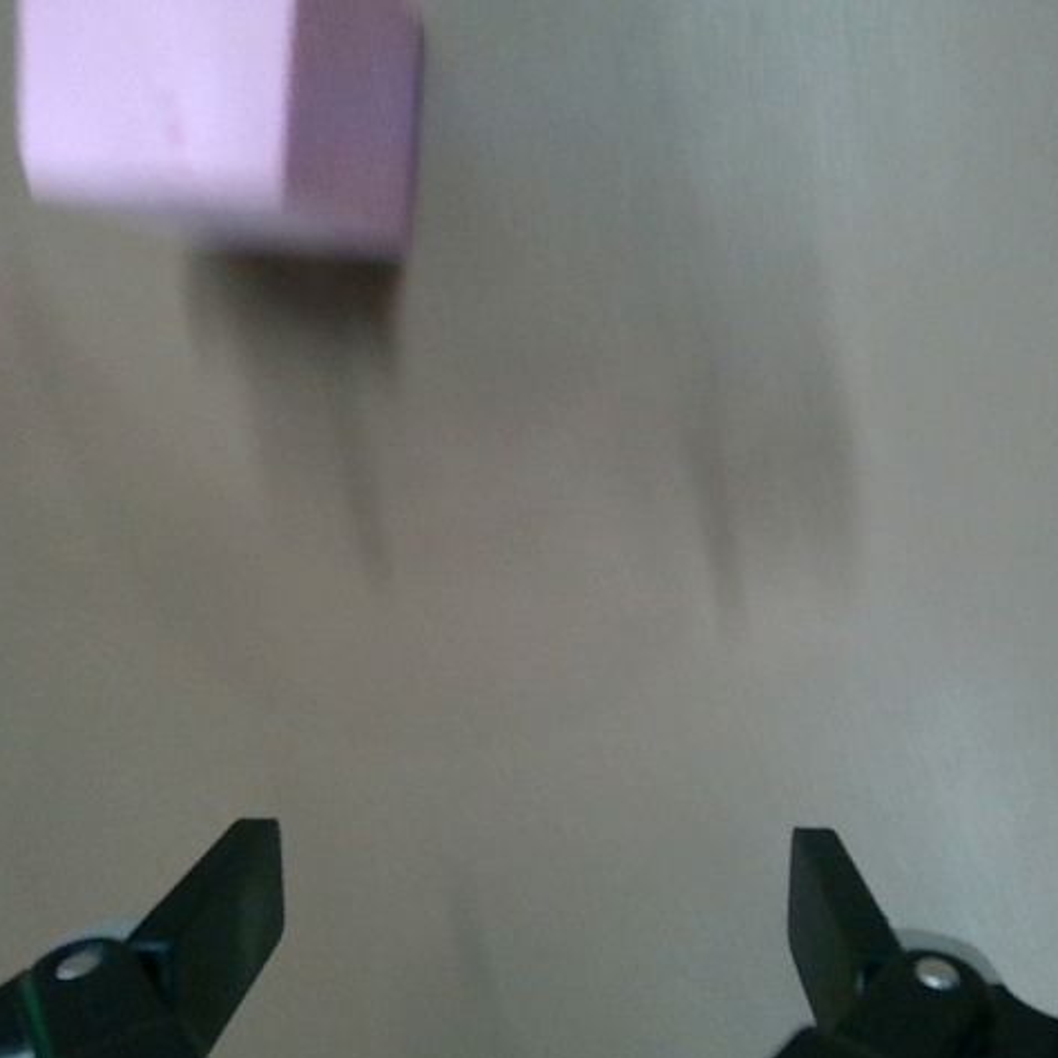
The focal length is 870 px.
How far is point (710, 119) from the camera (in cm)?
21.2
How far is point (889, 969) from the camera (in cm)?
10.8
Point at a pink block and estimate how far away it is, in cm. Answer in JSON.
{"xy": [251, 123], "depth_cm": 17.4}
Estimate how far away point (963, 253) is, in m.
0.205
